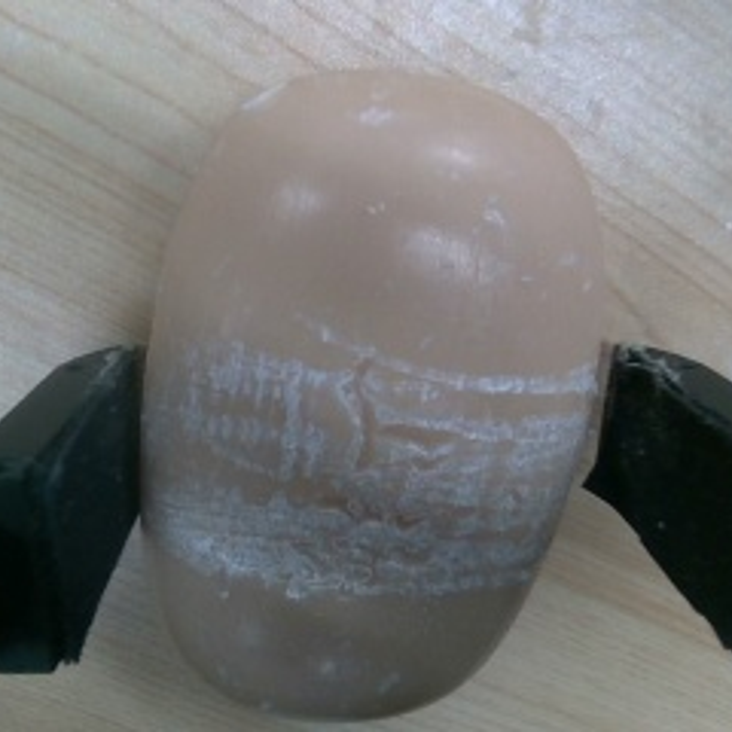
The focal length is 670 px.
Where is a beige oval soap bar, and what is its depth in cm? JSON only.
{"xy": [373, 364], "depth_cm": 6.9}
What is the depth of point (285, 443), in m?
0.071
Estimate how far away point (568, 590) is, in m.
0.117
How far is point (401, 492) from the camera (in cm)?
7.2
